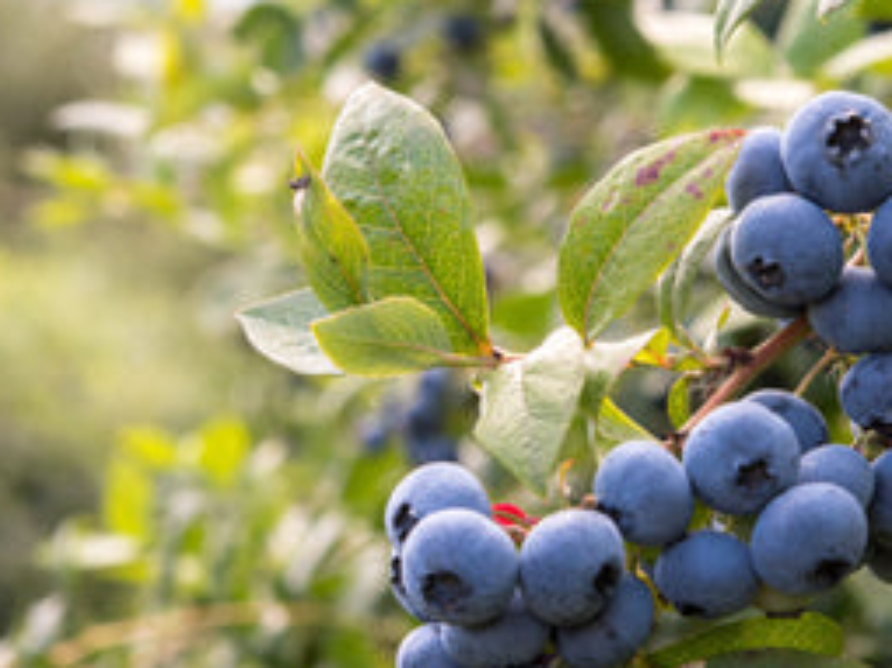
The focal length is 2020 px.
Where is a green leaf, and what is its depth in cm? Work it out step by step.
Location: (411, 211)
Edges: (358, 89), (473, 351)
Span in the image = √((473 - 358)² + (351 - 89)²) = 286 px
Real span ≈ 3.7 cm
Depth = focal length × real span / span in the image = 2020 × 3.7 / 286 = 26.1 cm
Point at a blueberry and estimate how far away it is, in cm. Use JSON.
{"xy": [844, 152], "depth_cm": 24.6}
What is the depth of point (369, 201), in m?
0.263
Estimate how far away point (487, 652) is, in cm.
24.3
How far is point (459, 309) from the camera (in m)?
0.263
